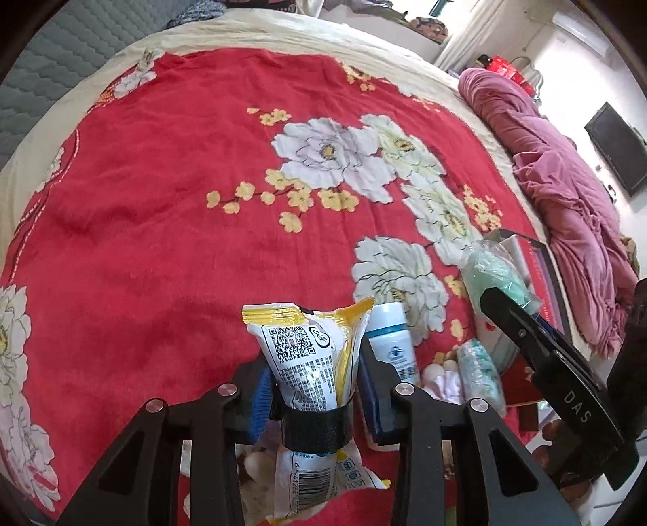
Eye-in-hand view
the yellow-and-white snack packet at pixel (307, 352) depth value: 0.091 m.
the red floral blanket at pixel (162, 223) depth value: 0.178 m.
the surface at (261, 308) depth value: 0.103 m.
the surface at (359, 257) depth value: 0.225 m.
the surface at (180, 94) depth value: 0.255 m.
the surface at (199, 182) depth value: 0.206 m.
